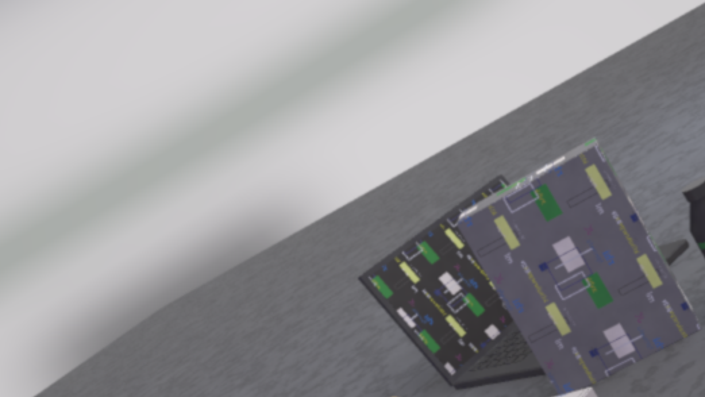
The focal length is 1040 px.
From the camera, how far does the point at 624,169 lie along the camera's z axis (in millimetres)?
2201

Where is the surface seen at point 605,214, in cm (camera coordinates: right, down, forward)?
(26.6, 1.6, 107.7)

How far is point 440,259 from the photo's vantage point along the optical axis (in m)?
1.48

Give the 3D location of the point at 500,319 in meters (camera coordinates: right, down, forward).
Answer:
(0.210, 0.172, 1.464)

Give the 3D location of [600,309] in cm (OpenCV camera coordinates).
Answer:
(26.6, 11.9, 109.7)

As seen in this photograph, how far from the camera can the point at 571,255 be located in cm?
109.2

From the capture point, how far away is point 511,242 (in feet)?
3.62

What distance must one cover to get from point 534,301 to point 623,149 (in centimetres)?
143.9

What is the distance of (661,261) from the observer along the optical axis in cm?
107.4

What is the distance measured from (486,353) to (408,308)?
126 millimetres

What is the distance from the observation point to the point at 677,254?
1.37 meters

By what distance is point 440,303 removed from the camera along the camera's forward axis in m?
1.44

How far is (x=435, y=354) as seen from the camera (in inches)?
55.14

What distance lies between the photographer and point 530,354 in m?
1.31
